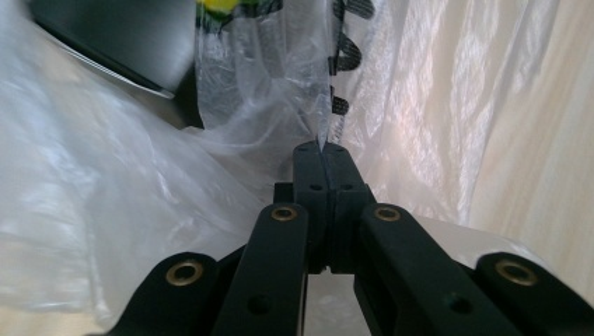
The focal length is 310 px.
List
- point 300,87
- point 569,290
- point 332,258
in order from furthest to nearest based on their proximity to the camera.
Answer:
point 300,87
point 332,258
point 569,290

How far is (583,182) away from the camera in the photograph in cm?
13.1

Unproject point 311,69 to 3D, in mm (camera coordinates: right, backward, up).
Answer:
(6, -118, 38)

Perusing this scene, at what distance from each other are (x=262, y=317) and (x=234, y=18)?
0.114 m

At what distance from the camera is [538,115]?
0.136m

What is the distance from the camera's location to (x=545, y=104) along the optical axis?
5.39 inches

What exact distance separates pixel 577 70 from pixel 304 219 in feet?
0.509

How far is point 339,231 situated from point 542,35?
0.473ft

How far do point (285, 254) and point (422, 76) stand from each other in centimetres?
11.1

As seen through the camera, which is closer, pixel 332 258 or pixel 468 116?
pixel 332 258

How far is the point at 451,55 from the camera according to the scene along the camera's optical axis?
0.135 m

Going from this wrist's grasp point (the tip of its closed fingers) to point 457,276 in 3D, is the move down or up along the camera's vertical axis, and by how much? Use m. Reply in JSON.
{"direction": "down", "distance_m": 0.018}

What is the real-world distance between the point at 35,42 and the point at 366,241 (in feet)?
0.497

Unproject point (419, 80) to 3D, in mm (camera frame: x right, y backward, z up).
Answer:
(55, -136, 39)

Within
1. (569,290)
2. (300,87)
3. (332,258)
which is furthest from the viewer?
(300,87)

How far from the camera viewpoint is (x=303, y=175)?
0.296 ft

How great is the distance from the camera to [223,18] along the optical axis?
0.120 meters

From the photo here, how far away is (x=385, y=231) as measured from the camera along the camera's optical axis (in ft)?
0.228

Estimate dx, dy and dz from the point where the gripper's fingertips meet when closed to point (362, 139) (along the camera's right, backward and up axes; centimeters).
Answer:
(1.8, -2.0, 1.4)

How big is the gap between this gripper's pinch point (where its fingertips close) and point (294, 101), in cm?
3.1

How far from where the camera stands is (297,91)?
11.9 centimetres

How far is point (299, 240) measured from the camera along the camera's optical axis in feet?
0.217

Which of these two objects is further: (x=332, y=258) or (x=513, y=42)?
(x=513, y=42)

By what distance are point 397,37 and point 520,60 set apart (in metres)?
0.061

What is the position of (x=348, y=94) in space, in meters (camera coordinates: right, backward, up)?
(0.022, -0.129, 0.031)

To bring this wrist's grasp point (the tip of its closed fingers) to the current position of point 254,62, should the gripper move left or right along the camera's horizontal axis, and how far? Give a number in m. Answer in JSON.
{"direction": "left", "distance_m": 0.027}

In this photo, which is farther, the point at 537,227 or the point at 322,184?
the point at 537,227
